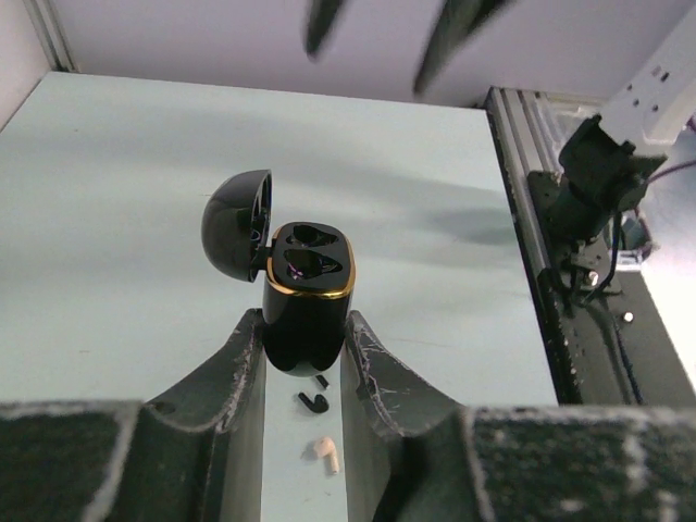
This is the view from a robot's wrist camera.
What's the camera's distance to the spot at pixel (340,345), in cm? 12.7 centimeters
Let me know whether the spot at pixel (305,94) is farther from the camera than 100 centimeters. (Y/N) N
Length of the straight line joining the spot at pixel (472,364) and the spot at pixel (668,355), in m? 0.211 meters
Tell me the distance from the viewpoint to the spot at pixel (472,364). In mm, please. 484 millimeters
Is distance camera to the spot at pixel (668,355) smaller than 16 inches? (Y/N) N
